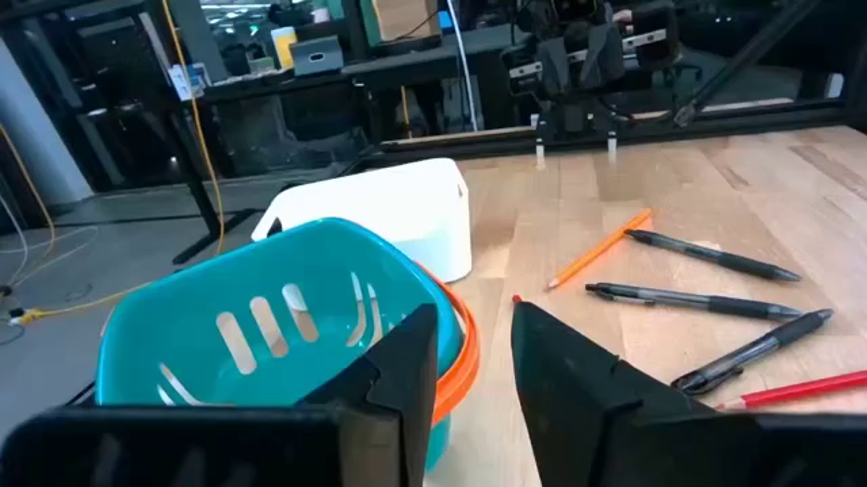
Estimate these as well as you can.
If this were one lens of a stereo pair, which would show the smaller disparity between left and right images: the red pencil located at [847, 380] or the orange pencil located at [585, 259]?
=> the orange pencil
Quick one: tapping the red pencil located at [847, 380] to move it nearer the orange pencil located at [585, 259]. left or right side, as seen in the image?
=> right
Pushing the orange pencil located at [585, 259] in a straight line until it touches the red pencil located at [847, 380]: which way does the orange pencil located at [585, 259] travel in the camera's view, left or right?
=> right
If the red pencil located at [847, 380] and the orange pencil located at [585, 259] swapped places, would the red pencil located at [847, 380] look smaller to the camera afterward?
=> yes
